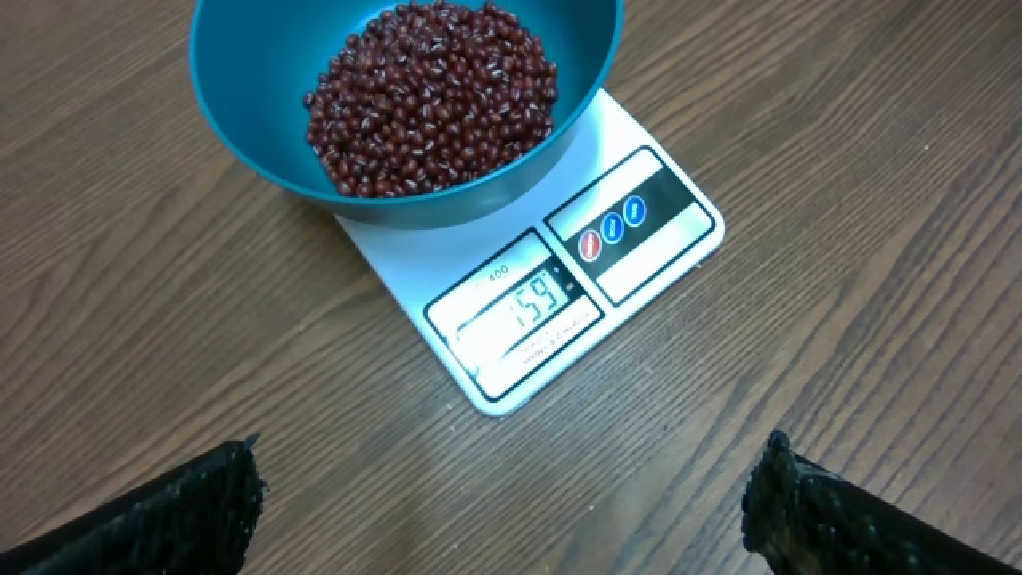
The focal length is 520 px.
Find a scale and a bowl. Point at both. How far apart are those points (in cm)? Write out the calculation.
Scale: at (516, 285), depth: about 24.8 cm
Bowl: at (264, 47), depth: about 23.2 cm
Gap in the image plane: about 15.7 cm
Depth gap = 24.8 - 23.2 = 1.6 cm
Straight-line distance = sqrt(gap in the image plane^2 + depth gap^2) = sqrt(15.7^2 + 1.6^2) = 15.8 cm
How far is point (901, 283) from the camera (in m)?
0.255
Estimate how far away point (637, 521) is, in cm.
23.0
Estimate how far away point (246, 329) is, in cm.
26.7
